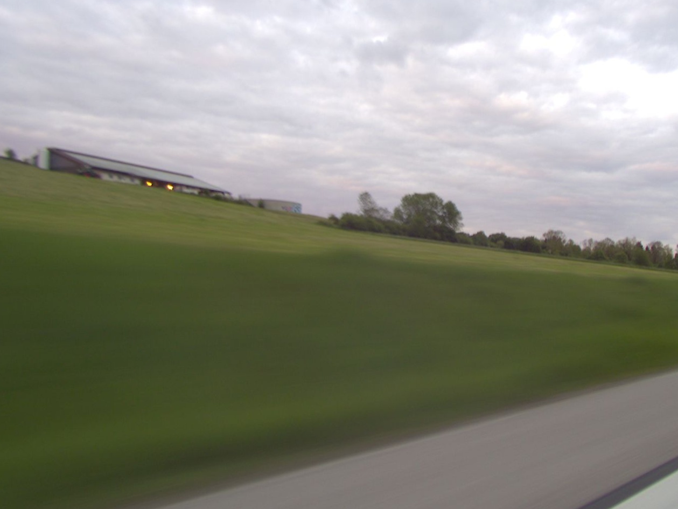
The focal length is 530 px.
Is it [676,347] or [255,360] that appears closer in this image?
[255,360]

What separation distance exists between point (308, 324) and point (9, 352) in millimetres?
4261

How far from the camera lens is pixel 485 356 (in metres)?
7.98

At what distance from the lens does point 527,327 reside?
10.3 m

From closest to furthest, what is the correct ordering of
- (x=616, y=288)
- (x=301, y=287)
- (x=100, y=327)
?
(x=100, y=327), (x=301, y=287), (x=616, y=288)

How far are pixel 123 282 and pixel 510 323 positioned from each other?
7.18 meters

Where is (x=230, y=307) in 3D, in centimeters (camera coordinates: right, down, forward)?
(-169, 82, 877)

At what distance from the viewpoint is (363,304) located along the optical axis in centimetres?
1010

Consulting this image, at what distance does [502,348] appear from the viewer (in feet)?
28.9

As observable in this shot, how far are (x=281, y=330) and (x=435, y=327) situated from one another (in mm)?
2977

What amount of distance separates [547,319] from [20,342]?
965cm

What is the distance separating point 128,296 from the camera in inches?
332

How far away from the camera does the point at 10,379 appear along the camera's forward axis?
5.87 meters

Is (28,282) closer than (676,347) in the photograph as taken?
Yes

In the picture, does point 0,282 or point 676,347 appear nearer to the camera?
point 0,282

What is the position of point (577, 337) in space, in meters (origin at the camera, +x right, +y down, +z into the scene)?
(4.16, 1.39, 8.89)

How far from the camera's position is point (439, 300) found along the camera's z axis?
11531 mm

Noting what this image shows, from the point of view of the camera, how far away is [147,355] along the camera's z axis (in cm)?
684

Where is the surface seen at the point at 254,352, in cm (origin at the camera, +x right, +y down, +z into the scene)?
(-114, 129, 747)

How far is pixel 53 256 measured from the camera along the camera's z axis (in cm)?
892

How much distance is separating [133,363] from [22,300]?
2.09 m

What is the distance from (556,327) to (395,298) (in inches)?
128

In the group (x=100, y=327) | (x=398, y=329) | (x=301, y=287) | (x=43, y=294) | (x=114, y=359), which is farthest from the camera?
(x=301, y=287)
